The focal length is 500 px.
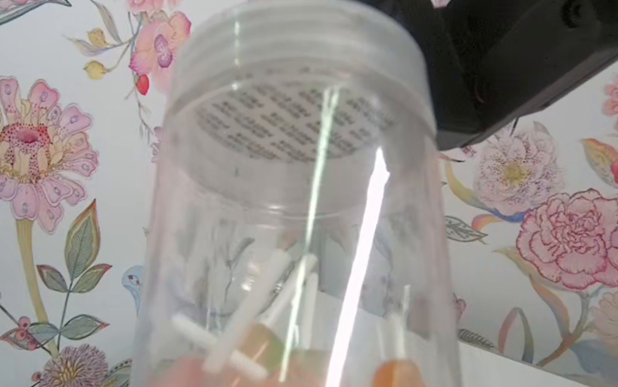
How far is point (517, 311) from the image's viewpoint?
0.75 metres

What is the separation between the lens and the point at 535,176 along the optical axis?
2.320 feet

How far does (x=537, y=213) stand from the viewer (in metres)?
0.71

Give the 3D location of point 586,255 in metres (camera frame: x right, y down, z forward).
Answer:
(0.370, 0.079, 0.685)

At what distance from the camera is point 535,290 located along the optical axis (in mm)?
729

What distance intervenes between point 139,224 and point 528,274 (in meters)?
0.55

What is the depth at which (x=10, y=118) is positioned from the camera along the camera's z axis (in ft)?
1.62

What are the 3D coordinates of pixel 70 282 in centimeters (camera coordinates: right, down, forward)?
(-27.2, 9.5, 56.3)

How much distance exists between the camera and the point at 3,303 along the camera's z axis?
503mm

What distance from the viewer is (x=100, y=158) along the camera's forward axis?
0.58 meters

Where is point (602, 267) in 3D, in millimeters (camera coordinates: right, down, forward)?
(387, 93, 675)

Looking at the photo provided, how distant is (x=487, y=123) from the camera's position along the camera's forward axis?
16.0 centimetres

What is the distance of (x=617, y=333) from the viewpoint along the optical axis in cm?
67.5

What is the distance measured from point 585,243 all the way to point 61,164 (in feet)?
2.16
